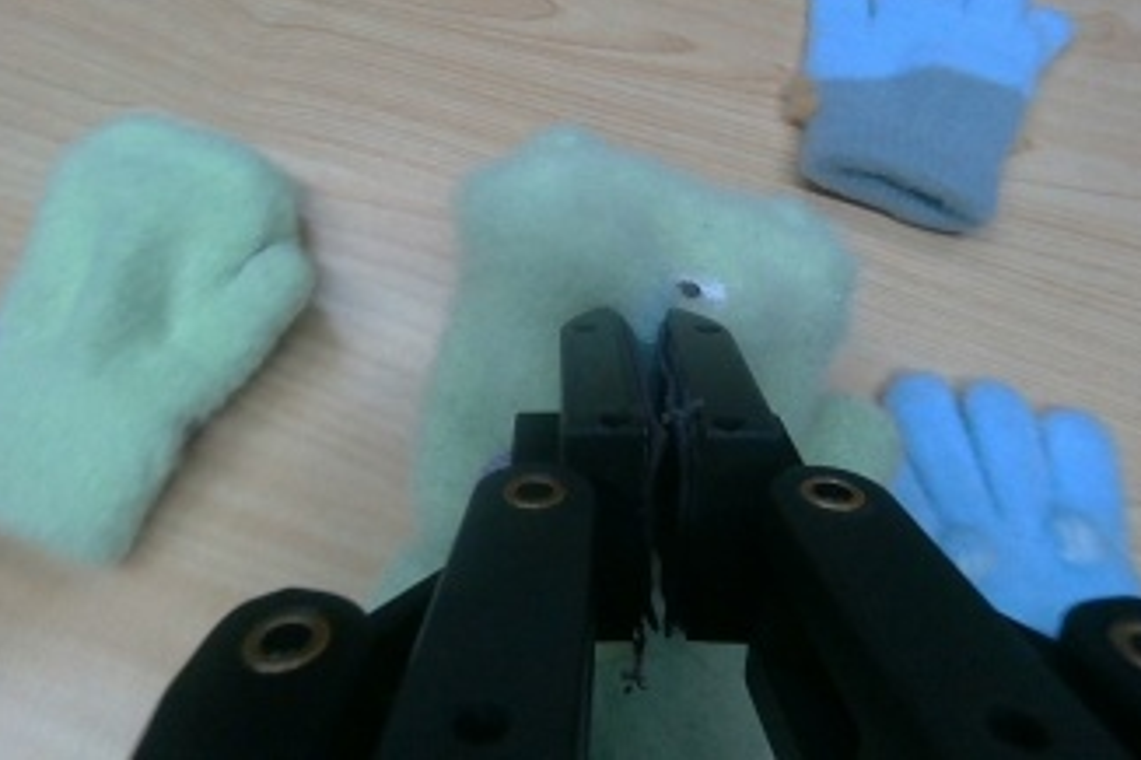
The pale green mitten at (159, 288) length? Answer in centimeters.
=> 10.8cm.
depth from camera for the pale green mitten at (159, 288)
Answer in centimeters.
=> 18.6cm.
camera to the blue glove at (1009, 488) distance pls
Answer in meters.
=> 0.186m.
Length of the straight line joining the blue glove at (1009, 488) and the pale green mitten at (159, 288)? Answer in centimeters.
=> 21.5cm.
